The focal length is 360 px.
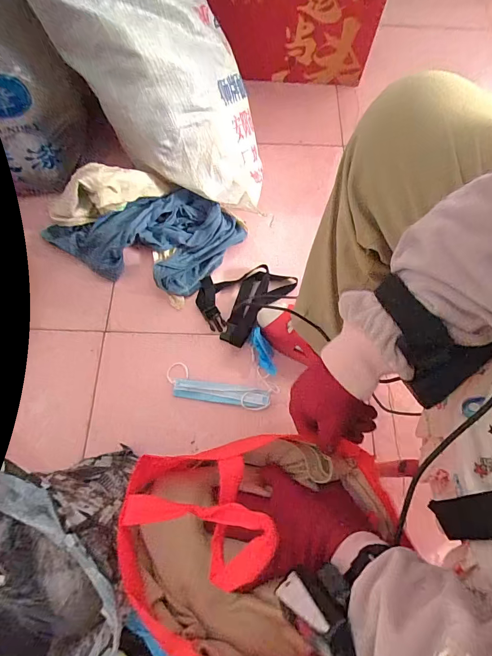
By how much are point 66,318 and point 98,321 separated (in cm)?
6.8

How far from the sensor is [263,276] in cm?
73.8

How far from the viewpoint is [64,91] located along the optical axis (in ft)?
2.18

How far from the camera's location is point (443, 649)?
192mm

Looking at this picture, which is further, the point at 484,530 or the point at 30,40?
the point at 30,40

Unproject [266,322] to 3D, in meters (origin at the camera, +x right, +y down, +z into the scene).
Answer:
(0.037, -0.010, 0.654)

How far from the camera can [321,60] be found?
937 mm

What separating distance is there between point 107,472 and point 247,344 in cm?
31.9

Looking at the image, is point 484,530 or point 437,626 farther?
point 484,530

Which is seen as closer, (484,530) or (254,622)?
(484,530)

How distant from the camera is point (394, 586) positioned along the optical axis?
0.749 feet

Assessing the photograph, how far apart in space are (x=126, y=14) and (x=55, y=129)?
274 millimetres

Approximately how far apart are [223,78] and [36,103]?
34.2 cm

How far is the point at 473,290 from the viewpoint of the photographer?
0.790 feet

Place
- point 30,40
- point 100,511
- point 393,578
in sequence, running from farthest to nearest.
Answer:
point 30,40
point 100,511
point 393,578

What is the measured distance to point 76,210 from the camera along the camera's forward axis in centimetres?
70.3

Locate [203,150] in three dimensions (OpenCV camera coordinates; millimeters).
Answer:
(-78, -322, 648)

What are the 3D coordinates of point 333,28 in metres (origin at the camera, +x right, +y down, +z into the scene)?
(0.212, -0.723, 0.866)

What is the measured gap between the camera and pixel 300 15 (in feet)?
2.79

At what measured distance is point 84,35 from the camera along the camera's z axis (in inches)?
20.65

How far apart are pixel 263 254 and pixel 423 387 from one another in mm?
521

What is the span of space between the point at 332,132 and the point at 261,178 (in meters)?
0.53

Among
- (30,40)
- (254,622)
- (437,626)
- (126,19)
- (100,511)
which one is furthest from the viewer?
(30,40)
